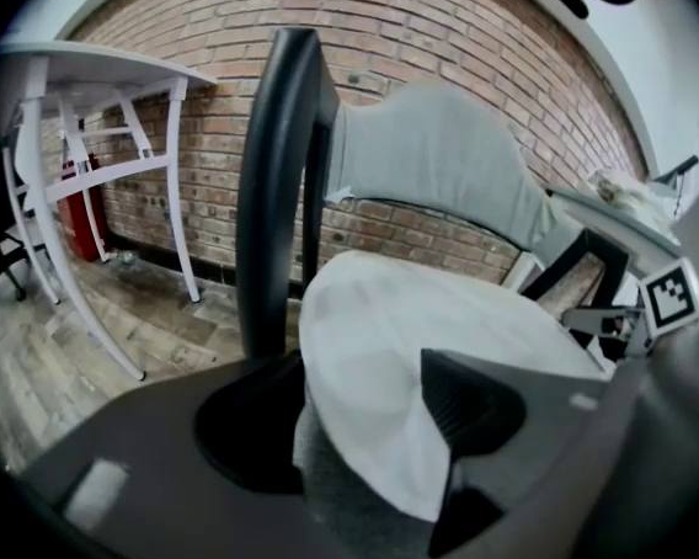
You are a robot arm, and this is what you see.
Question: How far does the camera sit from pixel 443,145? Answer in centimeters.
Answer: I'd say 27.3 centimeters.

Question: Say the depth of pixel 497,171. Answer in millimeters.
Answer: Somewhere near 282 millimeters.

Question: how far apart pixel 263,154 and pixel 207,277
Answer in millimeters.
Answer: Best guess: 886 millimeters.

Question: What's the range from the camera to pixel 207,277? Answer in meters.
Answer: Pixel 207,277 sits about 0.723 meters away.

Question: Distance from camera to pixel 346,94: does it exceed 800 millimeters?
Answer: No

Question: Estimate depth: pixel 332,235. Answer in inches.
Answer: Roughly 24.1 inches.

